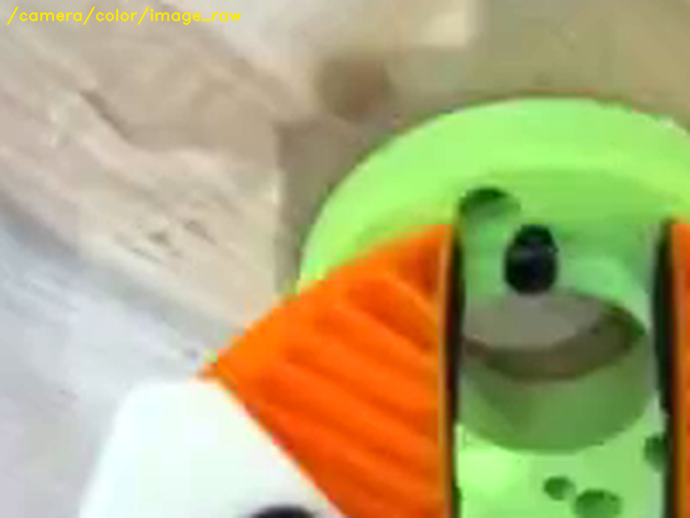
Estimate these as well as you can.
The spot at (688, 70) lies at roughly 0.20 meters from the camera.
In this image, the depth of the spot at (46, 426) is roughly 0.26 meters.
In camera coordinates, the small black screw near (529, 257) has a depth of 0.20 meters.
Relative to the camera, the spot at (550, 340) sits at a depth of 0.23 meters.
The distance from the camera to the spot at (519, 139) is 0.20 meters.
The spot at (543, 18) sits 0.20 meters from the camera.
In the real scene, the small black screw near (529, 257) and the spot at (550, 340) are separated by 0.03 meters, point to point.
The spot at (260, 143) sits 0.22 meters from the camera.
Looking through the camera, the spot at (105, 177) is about 0.22 meters away.
